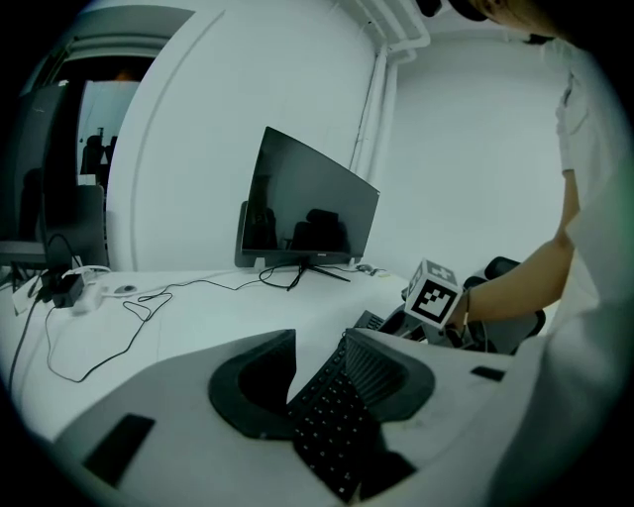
The spot at pixel 309,189 appears at a camera distance of 48 cm.
The camera depth at the spot at pixel 211,315 is 28 cm.
For the spot at pixel 274,209 versus the spot at pixel 226,253, the deeper object is the spot at pixel 226,253.
The real-world distance between the spot at pixel 229,317 and the spot at pixel 345,208 is approximately 56 cm.
The depth of the spot at pixel 345,208 is 61 cm.
The distance between the lens and the spot at pixel 229,317 is 29 cm.
The depth of the spot at pixel 289,295 is 45 cm.
